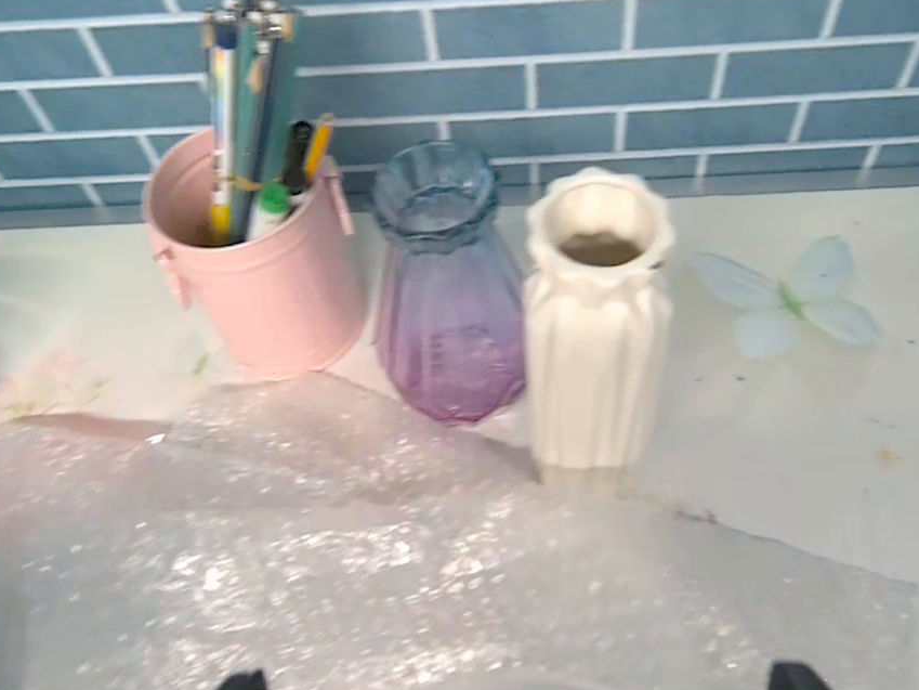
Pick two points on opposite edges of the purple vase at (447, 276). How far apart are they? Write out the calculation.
True span ≈ 15.4 cm
Opposite edges: (445, 142), (451, 422)
Span in pixels = sqrt((451 - 445)^2 + (422 - 142)^2) = 280 px
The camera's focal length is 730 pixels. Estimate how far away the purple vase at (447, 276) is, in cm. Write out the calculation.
Distance from the camera = focal length * true span / span in pixels = 730 * 15.4 / 280 = 40.1 cm
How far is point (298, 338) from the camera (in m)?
0.429
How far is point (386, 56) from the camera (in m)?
0.478
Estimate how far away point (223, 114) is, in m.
0.373
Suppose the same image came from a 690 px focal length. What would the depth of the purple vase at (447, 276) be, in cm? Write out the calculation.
Distance from the camera = focal length * true span / span in pixels = 690 * 15.4 / 280 = 38.0 cm
